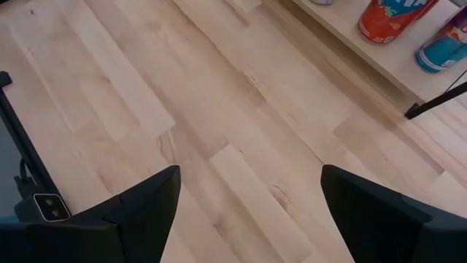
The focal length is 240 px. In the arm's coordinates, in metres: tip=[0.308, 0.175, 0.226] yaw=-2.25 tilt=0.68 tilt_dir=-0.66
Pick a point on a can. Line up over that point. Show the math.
Can: at (441, 52)
Where the gripper would land: (243, 199)
Error right in the picture ≈ 0.277 m
Error up in the picture ≈ 0.195 m
Picture right, in the arm's axes = (cos(yaw), sin(yaw)) = (cos(-2.25), sin(-2.25)) = (-0.628, -0.778)
Picture up, in the arm's axes = (-sin(yaw), cos(yaw)) = (0.778, -0.628)
Move = error right × picture right + error up × picture up = 0.277 × (-0.628, -0.778) + 0.195 × (0.778, -0.628) = (-0.022, -0.338) m
New position = tip + move = (0.308, 0.175) + (-0.022, -0.338) = (0.286, -0.163) m
Length of the move = √((-0.022)² + (-0.338)²) = 0.339 m
Lined up before the move (within 0.02 m)? 0.339 ≥ 0.02, so no
